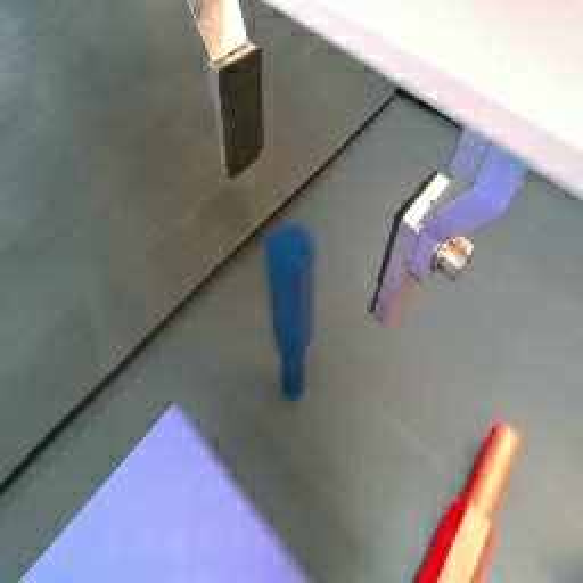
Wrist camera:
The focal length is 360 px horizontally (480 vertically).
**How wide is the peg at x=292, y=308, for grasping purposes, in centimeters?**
roughly 1.9 centimeters

